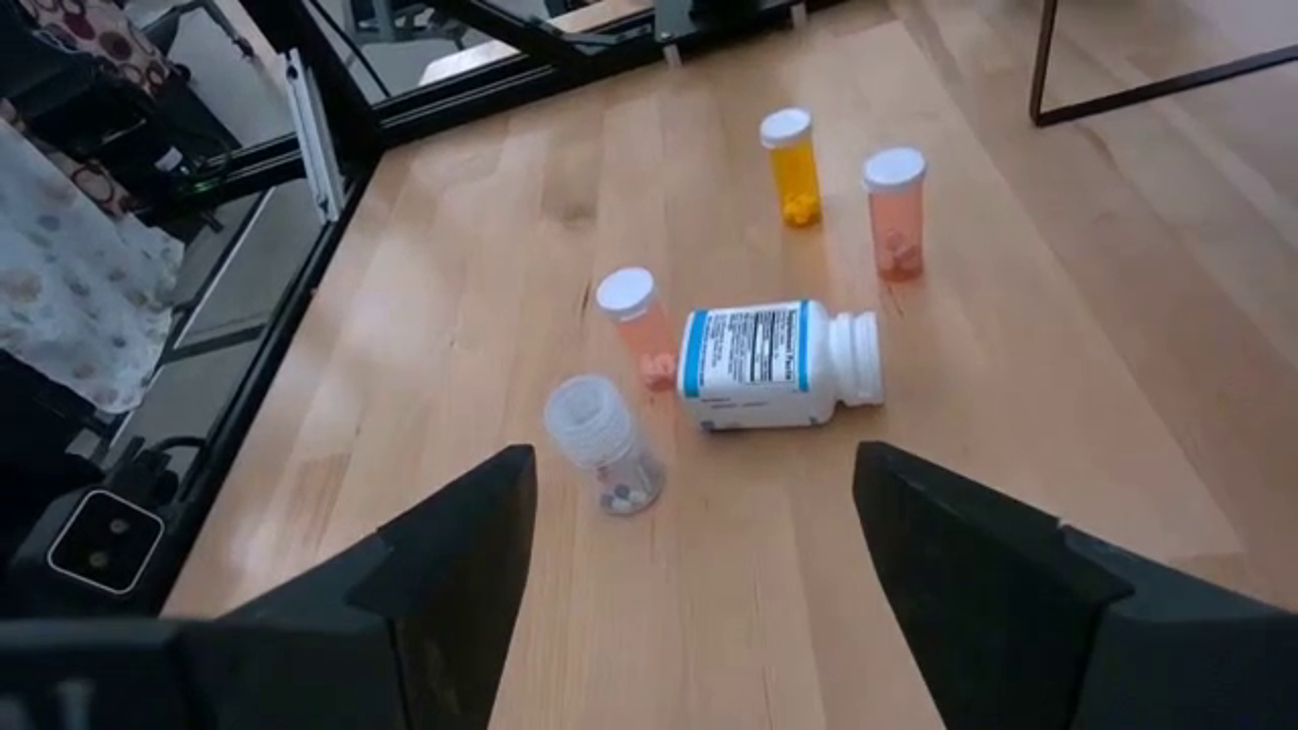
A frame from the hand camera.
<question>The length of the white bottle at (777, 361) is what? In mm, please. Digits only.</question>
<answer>80</answer>
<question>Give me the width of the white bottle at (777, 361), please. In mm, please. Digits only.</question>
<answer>52</answer>
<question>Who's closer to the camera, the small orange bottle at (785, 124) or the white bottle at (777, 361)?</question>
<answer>white bottle</answer>
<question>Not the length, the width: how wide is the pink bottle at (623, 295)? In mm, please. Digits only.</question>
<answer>22</answer>
